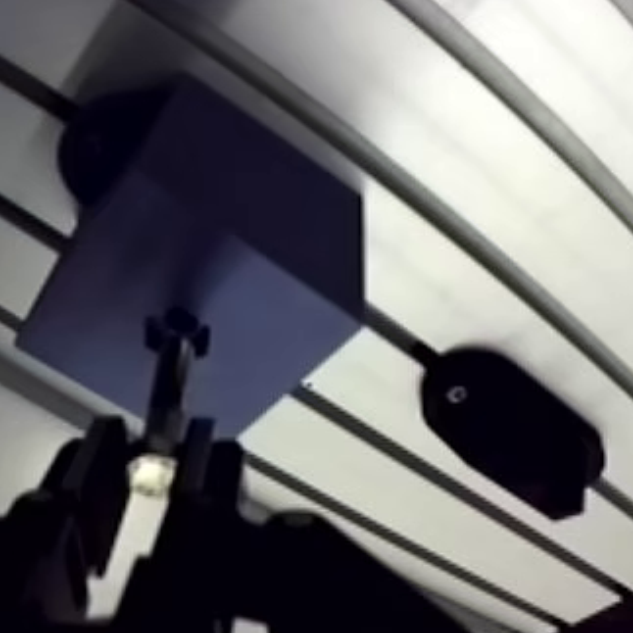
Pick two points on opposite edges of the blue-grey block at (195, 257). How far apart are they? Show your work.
Actual size ≈ 9.5 cm
Edge pixels: (112, 398), (270, 134)
Size in pixels = √((270 - 112)² + (398 - 134)²) = 308 px
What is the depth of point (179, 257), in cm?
19.0
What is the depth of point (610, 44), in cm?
20.5
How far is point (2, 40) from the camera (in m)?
0.22
